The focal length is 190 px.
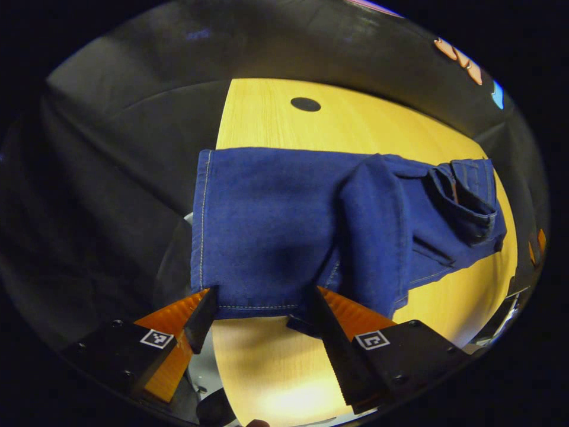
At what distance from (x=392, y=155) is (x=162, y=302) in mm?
798

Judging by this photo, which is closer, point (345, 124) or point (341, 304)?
point (341, 304)

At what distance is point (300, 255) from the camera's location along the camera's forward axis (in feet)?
0.537

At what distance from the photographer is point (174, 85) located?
0.264 meters

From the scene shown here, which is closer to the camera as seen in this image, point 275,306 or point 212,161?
point 275,306

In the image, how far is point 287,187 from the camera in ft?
0.612

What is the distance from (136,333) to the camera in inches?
1.98

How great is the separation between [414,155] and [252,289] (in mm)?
353

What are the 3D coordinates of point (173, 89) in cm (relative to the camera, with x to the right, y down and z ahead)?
(-23.1, -31.0, 27.4)

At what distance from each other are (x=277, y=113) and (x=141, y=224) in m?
0.493

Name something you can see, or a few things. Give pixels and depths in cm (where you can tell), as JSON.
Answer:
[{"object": "cuffs", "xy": [254, 305], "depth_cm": 14.0}, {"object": "jeans", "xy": [302, 232], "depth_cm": 17.2}, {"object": "waist", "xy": [471, 192]}, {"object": "wooden table", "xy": [272, 367]}]

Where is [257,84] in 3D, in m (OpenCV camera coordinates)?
(-0.046, -0.293, 0.294)

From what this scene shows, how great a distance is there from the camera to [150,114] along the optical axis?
295 mm

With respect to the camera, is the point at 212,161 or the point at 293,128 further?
the point at 293,128

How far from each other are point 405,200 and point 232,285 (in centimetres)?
17.6

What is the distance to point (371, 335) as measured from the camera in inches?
2.55

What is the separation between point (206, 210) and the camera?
0.546ft

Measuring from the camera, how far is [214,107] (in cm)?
36.9
